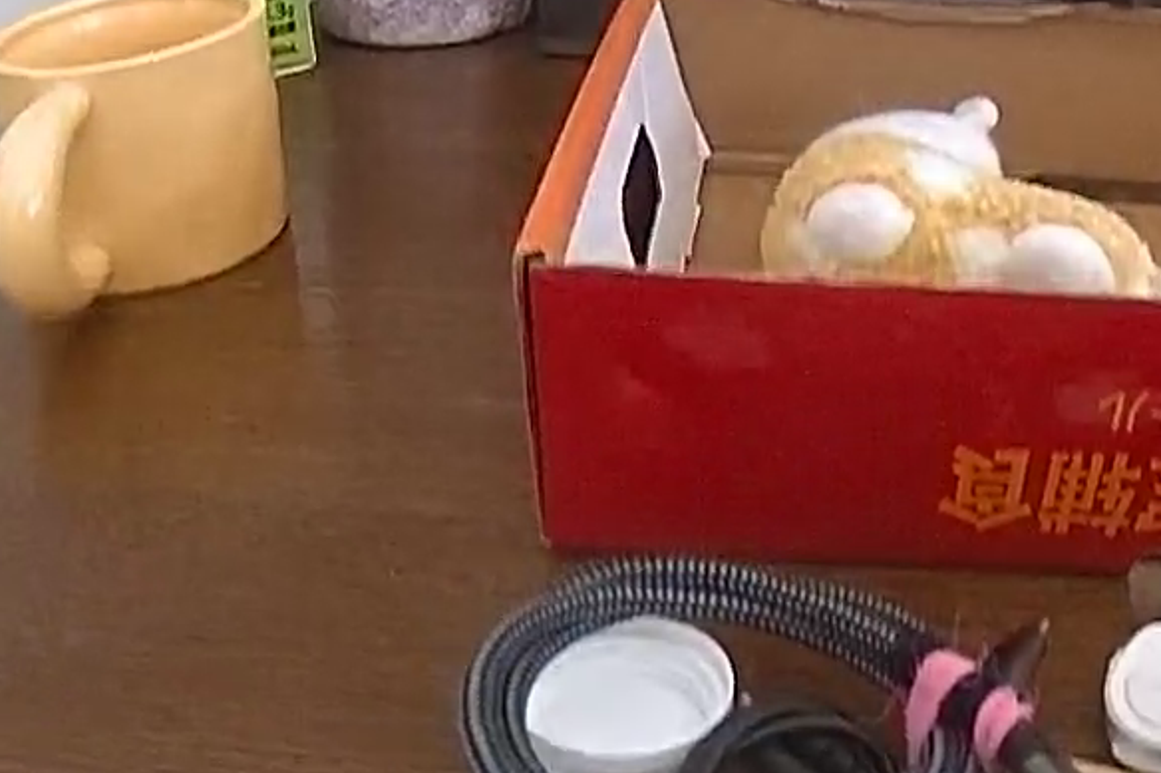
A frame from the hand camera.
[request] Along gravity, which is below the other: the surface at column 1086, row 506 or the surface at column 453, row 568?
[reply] the surface at column 453, row 568
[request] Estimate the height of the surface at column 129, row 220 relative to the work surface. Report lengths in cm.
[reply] 2.6 centimeters
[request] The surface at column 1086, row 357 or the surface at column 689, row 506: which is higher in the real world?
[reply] the surface at column 1086, row 357
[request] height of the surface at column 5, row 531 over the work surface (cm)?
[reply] 0.0 centimeters
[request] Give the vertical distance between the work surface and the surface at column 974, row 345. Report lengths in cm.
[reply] 5.9 centimeters
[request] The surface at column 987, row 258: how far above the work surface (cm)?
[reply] 4.5 centimeters
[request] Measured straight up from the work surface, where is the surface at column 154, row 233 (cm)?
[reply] 2.0 centimeters
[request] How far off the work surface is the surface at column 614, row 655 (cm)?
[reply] 1.8 centimeters
